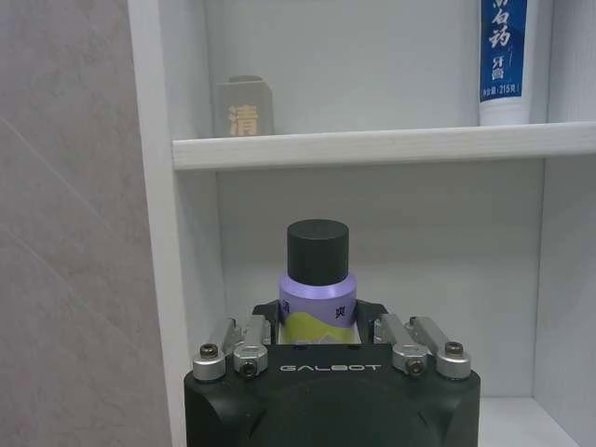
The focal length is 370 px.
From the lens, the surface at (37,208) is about 324 mm away.
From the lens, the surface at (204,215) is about 269 mm away.
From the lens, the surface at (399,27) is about 278 mm away.
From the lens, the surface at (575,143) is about 204 mm away.
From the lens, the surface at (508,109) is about 253 mm away.
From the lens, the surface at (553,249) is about 276 mm away.
